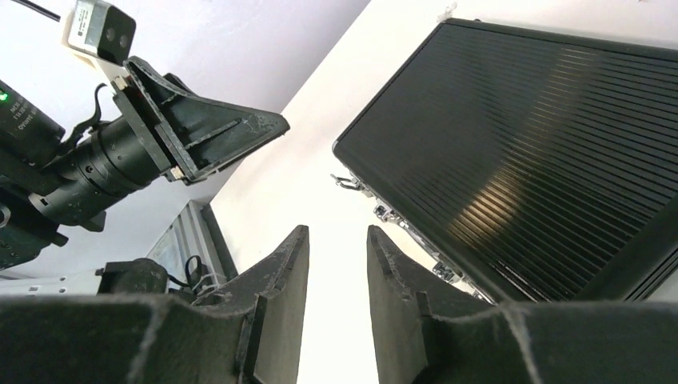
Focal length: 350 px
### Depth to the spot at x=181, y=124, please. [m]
0.271m

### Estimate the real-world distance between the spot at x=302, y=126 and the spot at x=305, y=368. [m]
0.385m

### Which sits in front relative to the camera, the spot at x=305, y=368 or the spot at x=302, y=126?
the spot at x=305, y=368

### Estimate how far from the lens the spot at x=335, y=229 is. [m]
0.437m

